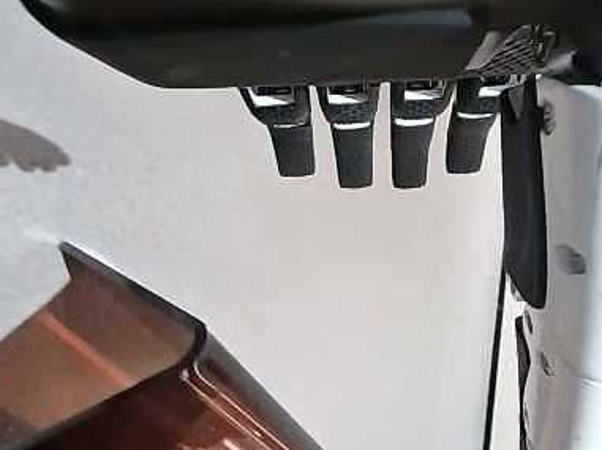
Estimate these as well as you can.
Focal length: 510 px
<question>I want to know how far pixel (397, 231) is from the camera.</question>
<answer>46 in</answer>
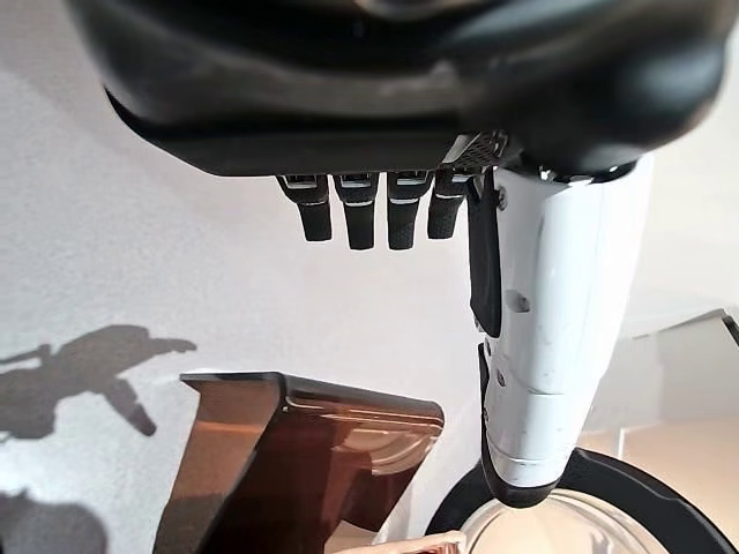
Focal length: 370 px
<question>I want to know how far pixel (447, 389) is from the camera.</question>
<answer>44 in</answer>
